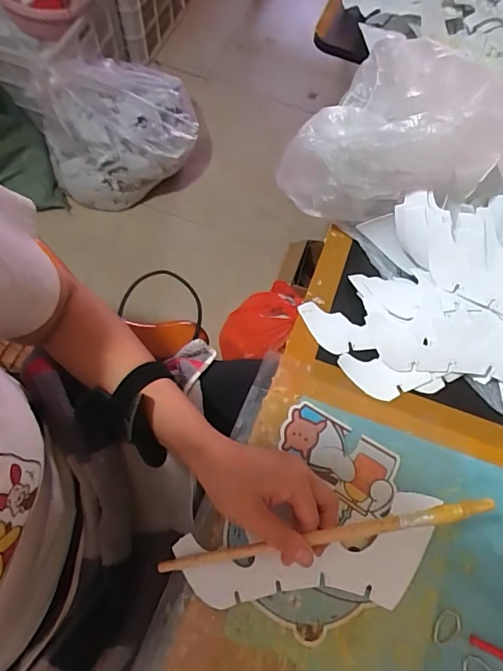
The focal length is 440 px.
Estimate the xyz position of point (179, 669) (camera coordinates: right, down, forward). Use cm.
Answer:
(-5.7, 26.6, 35.2)

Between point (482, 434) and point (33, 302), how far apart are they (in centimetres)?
43.4

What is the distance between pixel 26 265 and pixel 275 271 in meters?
1.13

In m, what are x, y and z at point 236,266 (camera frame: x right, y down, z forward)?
(-0.051, -0.226, 1.455)

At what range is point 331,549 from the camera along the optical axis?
0.39 meters

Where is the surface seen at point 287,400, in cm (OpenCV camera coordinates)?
(3.6, 6.5, 43.7)

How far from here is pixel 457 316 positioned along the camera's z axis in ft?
1.45

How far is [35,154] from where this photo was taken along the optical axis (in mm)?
1308

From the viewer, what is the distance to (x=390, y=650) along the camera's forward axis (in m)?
0.37

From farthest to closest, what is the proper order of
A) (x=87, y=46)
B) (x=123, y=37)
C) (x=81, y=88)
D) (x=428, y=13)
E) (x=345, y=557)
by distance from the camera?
(x=123, y=37)
(x=87, y=46)
(x=81, y=88)
(x=428, y=13)
(x=345, y=557)

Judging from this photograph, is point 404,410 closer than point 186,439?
No

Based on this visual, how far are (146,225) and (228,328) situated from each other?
1.693 feet

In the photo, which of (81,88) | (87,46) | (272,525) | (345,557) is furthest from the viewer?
(87,46)

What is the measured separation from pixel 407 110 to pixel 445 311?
193 mm

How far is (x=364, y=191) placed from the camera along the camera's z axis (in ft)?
1.41

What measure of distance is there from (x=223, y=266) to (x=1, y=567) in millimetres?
1231

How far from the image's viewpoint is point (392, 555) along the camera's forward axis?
38.2 cm

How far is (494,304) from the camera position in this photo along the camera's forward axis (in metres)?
0.43

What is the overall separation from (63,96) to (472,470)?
1290mm

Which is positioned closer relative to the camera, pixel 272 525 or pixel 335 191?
pixel 272 525

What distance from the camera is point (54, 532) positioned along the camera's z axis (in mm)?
446

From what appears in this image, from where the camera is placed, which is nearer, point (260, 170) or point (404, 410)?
point (404, 410)

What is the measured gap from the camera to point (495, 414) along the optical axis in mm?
445
